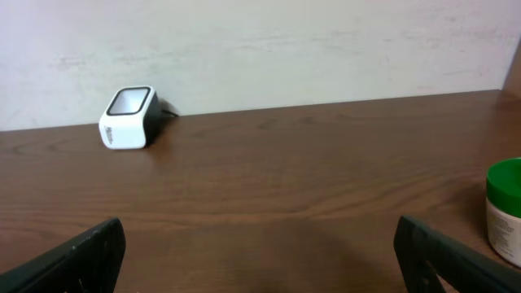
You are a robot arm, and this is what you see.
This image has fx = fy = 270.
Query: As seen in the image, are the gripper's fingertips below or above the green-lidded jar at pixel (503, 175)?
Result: Below.
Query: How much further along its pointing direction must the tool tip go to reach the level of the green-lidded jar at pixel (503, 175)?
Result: 138 millimeters.
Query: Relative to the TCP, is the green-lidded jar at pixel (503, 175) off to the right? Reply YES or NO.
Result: YES.
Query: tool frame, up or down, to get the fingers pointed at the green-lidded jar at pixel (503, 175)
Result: Down.
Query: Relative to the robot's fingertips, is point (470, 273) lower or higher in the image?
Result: Lower.
